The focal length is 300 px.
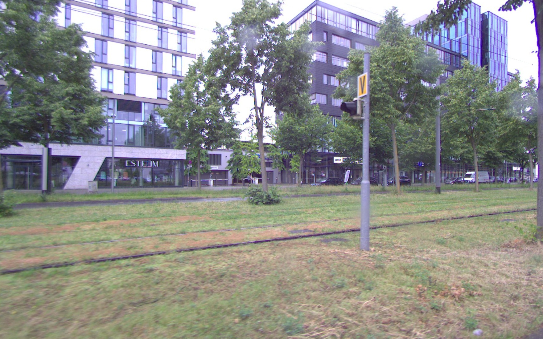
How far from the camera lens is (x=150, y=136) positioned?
42.9 meters

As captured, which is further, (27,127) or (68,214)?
(27,127)

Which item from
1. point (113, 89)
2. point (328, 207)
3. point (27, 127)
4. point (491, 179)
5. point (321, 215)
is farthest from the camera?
point (491, 179)

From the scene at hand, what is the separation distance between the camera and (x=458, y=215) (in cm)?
953

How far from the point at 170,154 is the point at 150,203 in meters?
25.9

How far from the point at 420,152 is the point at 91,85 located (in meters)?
36.3

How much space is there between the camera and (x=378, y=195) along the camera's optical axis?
1805 cm

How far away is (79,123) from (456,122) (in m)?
27.4

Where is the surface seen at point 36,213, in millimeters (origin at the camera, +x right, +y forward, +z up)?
(-7286, 9697, -1321)

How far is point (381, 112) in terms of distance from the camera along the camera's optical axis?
59.8 feet

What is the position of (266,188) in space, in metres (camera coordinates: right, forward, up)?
(-0.23, 14.44, -0.87)

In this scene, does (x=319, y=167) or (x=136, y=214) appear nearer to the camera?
(x=136, y=214)

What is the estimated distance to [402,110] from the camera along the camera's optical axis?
20.0 metres

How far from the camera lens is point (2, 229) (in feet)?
23.0

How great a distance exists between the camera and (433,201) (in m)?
13.5

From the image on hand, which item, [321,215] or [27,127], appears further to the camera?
[27,127]

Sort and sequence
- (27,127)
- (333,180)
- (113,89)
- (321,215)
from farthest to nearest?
(113,89), (333,180), (27,127), (321,215)

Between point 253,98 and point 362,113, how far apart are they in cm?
961

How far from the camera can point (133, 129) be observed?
35.8 meters

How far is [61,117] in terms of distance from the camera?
20.8 m

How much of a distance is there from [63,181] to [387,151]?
34.6 m

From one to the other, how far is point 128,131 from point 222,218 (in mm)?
31429

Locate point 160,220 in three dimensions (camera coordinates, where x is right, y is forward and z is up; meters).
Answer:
(-2.96, 8.24, -1.31)
